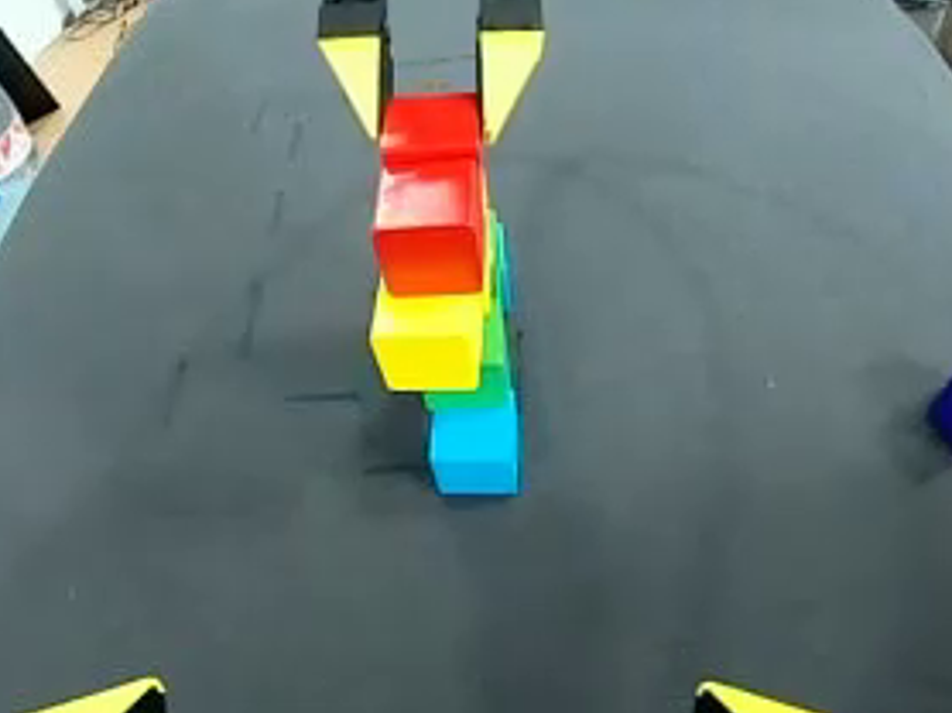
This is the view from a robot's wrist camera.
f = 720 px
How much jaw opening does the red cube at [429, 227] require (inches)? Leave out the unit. 1.2
